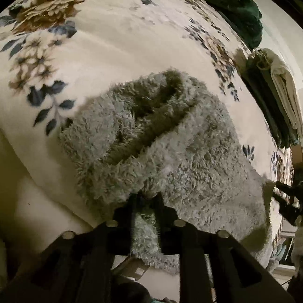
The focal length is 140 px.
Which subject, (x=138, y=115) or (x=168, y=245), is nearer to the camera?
(x=168, y=245)

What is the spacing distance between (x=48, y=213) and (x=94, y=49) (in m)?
0.227

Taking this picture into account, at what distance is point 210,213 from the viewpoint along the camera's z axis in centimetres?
14.9

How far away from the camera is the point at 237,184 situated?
0.164 m

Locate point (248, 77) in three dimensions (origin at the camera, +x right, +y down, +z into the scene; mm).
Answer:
(293, -220, 300)

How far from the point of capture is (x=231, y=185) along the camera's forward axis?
160 millimetres

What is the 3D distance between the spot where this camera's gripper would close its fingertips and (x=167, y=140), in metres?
0.056

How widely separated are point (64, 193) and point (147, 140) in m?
0.106

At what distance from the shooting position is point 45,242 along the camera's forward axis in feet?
0.364

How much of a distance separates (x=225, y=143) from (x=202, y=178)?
0.051 metres

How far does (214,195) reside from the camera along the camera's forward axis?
0.151 m

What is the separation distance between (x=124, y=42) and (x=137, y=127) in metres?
0.146

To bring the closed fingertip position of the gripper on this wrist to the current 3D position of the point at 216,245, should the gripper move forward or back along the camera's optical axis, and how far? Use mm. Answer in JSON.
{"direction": "back", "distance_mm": 73}

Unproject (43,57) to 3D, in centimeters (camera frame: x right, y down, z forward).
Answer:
(-14.9, -13.8, 12.0)

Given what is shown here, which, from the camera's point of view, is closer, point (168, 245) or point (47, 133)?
point (168, 245)

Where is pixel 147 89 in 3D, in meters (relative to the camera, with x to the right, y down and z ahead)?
(-0.003, -0.065, 0.135)

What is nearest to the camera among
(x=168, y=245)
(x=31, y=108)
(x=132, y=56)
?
(x=168, y=245)

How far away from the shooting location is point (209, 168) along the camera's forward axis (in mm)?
148

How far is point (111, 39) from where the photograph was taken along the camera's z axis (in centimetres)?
15.4

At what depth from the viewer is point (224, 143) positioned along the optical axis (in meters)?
0.150

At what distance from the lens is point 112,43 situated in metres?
0.156

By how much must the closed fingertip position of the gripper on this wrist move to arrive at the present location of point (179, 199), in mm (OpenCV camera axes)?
(41, 9, 9)

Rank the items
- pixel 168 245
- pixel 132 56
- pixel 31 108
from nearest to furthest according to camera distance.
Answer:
pixel 168 245
pixel 31 108
pixel 132 56

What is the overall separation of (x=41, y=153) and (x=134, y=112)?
11.3 centimetres

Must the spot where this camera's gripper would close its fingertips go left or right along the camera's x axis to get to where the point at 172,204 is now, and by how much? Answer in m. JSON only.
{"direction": "right", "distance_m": 0.032}

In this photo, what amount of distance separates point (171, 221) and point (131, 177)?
0.045 meters
